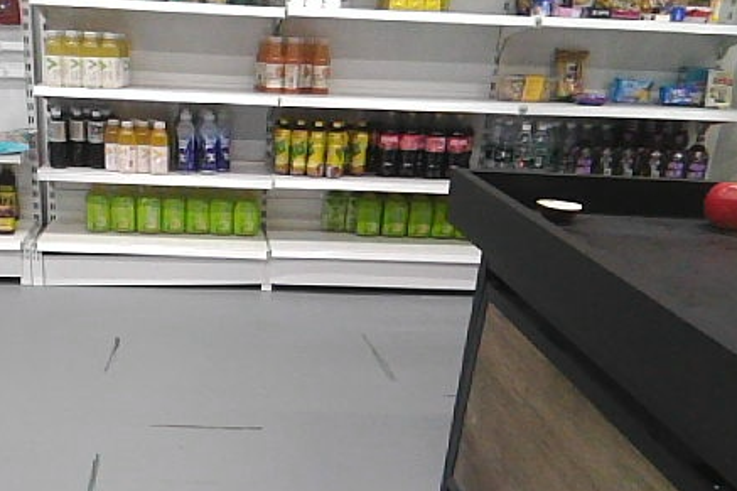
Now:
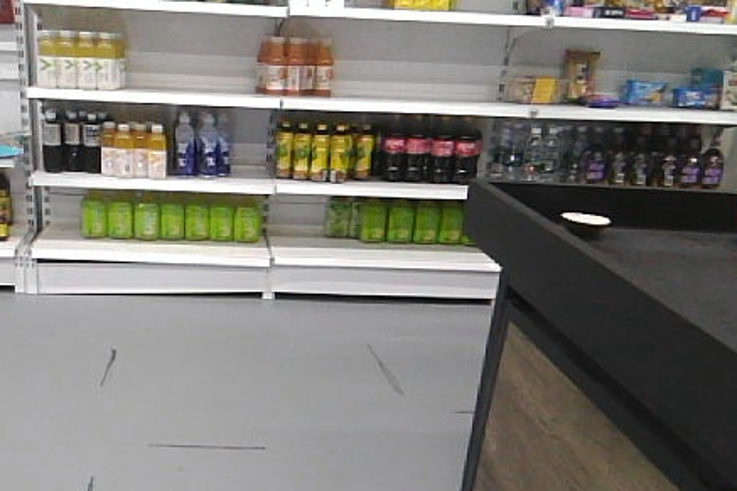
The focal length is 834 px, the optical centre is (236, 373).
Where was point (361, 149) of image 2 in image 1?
[357, 145]
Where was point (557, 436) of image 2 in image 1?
[529, 404]
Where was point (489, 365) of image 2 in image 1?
[471, 343]
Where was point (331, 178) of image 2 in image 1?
[327, 173]
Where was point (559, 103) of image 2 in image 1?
[548, 101]
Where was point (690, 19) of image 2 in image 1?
[675, 19]
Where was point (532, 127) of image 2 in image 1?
[522, 124]
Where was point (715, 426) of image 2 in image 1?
[654, 378]
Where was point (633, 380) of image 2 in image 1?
[589, 344]
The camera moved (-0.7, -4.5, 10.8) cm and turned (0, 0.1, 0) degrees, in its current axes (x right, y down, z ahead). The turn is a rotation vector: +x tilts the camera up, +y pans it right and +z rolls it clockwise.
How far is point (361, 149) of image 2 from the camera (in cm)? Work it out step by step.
Match in image 1: (357, 145)
Lens distortion: small
With the camera's turn undone = (357, 145) rotated by (0, -0.1, 0) degrees = (356, 145)
Shift in x = 356 - 361 = -5 px, too small to triangulate
Depth by eye ≈ 317.3 cm
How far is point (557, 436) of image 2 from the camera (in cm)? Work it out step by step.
Match in image 1: (529, 404)
Lens distortion: small
With the camera's turn undone = (529, 404) rotated by (0, -0.1, 0) degrees = (527, 404)
Shift in y = 404 - 436 = -32 px
Pixels from centre = 404 - 373 = 31 px
Depth = (focal length · move down - pixels from centre · move ahead) / shift = (834 · (-4.5) - 31 · 10.8) / (-32) = (-3753 - 334.8) / (-32) = -4087.8 / (-32) = 127.7 cm
